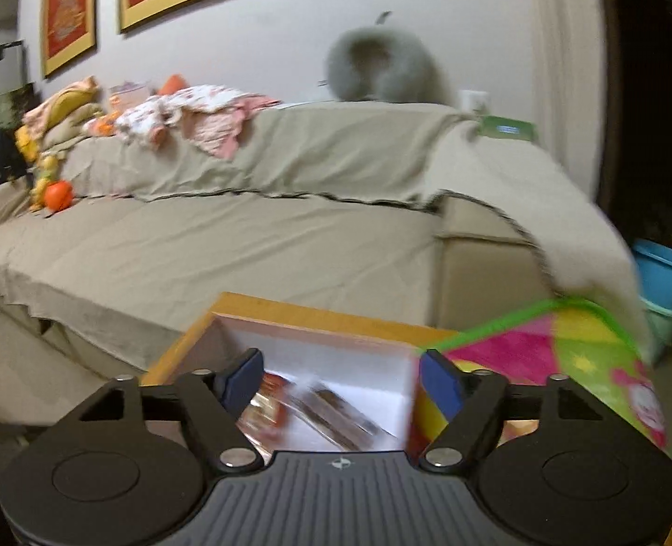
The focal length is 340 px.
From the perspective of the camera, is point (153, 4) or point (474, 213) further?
point (153, 4)

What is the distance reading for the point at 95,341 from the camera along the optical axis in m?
0.74

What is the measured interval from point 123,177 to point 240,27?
2.550 ft

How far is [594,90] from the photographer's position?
1.541 feet

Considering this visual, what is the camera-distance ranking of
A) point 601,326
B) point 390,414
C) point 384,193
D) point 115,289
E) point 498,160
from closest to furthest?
point 390,414, point 601,326, point 498,160, point 115,289, point 384,193

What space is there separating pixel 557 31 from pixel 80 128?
6.383 ft

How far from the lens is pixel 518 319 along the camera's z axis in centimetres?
36.2

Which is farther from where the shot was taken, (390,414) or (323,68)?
(323,68)

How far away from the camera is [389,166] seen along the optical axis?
3.016 feet

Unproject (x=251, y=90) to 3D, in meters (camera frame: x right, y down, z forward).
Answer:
(-0.318, -0.680, 1.152)

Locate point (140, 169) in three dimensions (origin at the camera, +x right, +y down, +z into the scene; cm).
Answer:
(-78.6, -41.3, 119.7)

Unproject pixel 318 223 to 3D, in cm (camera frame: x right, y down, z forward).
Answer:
(-4.3, -11.9, 83.0)

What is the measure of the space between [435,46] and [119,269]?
3.658 ft

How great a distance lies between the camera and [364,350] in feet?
0.96

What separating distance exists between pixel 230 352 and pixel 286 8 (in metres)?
1.19

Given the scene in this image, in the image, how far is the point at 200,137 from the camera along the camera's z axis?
1.04 meters

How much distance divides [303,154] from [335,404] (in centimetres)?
84.0

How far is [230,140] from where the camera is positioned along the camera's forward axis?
1023mm

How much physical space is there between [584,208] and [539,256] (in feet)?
0.50

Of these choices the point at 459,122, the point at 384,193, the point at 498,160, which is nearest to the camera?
the point at 498,160

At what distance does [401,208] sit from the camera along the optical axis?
929mm

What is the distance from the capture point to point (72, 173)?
1.33 m
